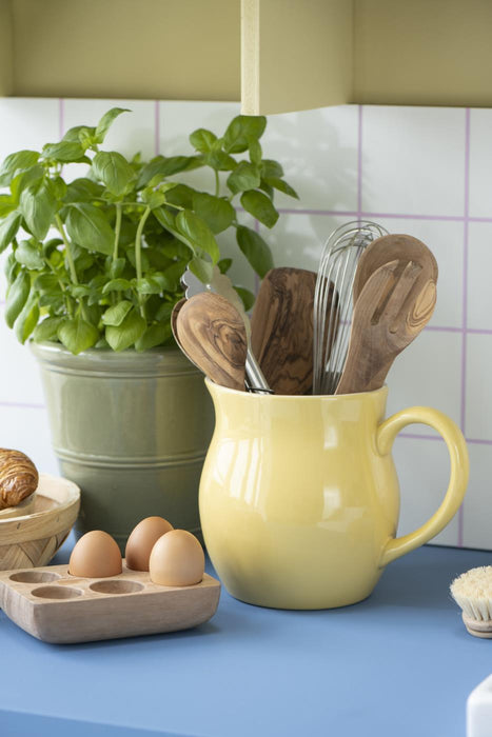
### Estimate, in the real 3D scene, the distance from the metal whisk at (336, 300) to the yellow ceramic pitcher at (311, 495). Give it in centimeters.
21.9 centimeters.

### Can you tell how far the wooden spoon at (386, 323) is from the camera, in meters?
1.398 meters.

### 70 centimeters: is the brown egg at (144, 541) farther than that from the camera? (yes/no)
Yes.

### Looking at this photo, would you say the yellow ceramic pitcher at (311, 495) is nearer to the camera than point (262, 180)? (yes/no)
Yes.

